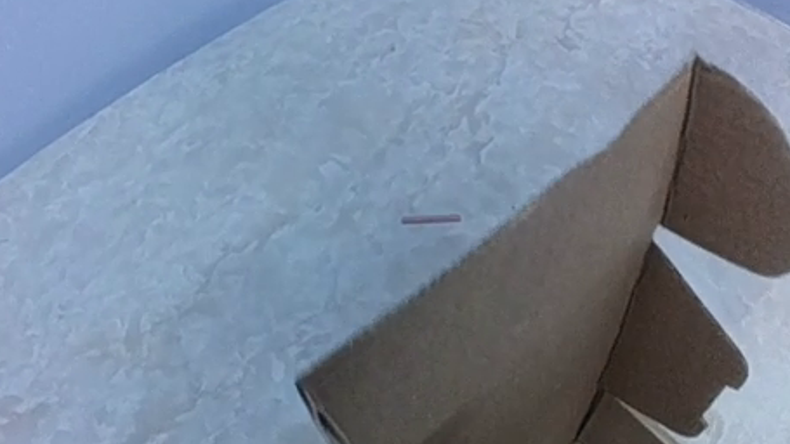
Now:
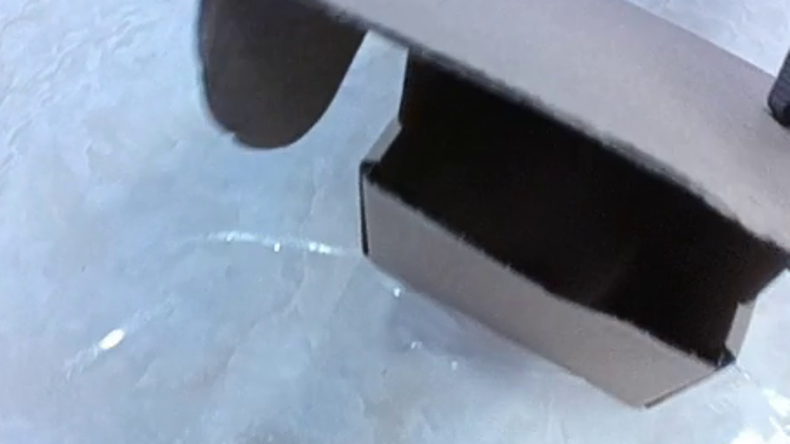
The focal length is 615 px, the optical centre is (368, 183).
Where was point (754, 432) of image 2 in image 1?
out of view
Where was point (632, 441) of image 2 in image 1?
out of view
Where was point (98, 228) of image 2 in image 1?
out of view
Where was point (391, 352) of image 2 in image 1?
out of view
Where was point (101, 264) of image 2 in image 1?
out of view
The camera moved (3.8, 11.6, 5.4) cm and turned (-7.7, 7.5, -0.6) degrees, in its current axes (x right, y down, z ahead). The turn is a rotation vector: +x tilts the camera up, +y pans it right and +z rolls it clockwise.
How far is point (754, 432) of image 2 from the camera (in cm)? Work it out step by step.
Match in image 1: out of view, so can't triangulate
Estimated depth ≈ 17.0 cm
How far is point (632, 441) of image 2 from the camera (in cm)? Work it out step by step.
Match in image 1: out of view, so can't triangulate
Estimated depth ≈ 17.3 cm
